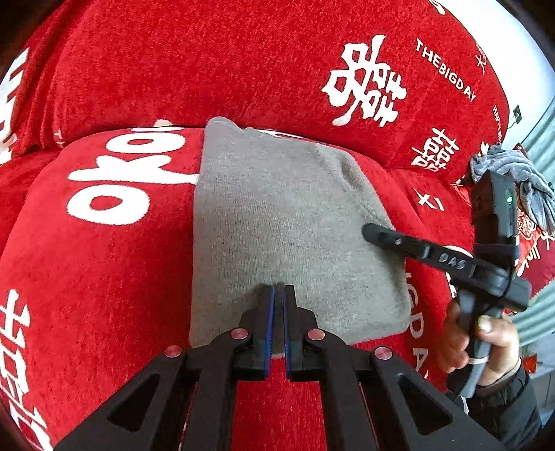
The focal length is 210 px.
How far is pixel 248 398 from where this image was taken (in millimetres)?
128

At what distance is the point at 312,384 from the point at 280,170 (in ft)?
0.664

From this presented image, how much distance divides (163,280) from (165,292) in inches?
0.46

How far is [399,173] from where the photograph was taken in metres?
0.497

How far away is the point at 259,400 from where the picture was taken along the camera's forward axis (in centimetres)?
13.0

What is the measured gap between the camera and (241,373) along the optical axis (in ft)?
0.212

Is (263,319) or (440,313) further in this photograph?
(440,313)

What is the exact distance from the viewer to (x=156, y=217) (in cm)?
19.0

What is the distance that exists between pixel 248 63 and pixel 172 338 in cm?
34.3

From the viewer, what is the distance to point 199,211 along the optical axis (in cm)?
15.7

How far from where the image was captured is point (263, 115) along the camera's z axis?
0.319 metres

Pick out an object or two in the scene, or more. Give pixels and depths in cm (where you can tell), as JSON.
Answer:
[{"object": "grey knit garment", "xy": [277, 222], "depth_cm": 16.5}, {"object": "crumpled blue-grey cloth", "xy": [513, 173]}, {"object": "red sofa backrest", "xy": [214, 69], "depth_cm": 22.7}, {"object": "red sofa seat", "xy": [114, 263], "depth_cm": 15.0}]

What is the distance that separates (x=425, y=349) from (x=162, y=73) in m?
0.517

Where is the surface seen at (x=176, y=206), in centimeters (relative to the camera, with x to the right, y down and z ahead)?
(-10.9, -3.2, 20.5)

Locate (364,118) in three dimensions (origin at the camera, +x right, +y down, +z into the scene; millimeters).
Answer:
(160, -226, 340)

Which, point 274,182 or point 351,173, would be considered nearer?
point 274,182

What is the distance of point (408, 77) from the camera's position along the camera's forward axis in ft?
0.966

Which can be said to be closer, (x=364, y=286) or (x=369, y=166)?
(x=364, y=286)
